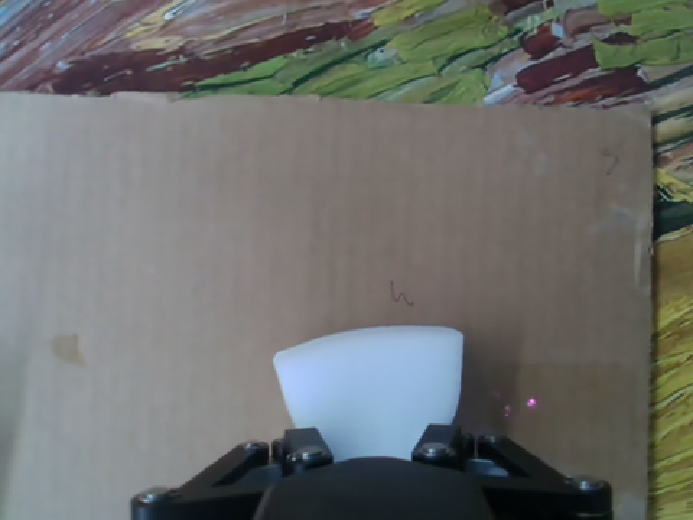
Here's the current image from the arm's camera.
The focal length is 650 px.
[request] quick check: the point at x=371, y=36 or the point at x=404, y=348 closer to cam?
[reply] point at x=404, y=348
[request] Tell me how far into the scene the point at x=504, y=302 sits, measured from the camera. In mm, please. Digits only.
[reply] 268
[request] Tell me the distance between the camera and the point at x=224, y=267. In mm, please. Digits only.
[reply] 274
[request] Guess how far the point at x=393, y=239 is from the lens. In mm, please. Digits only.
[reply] 271
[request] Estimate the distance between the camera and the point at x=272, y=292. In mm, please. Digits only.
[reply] 273
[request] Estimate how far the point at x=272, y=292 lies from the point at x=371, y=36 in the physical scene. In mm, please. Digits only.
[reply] 116
